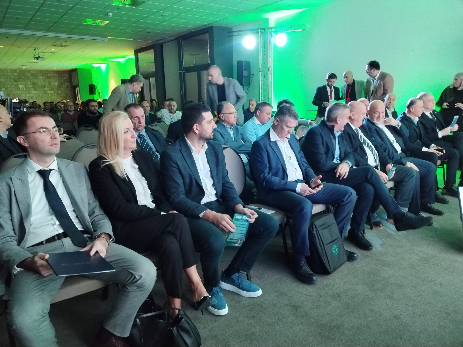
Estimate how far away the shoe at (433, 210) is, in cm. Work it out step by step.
Edges: (420, 205), (443, 214)
True span across the line of sight ≈ 28.4 cm
Apparent span = sqrt((443 - 420)^2 + (214 - 205)^2) = 25 px
Focal length ≈ 350 px
Distance from the camera = focal length * true span / apparent span = 350 * 28.4 / 25 = 397.6 cm
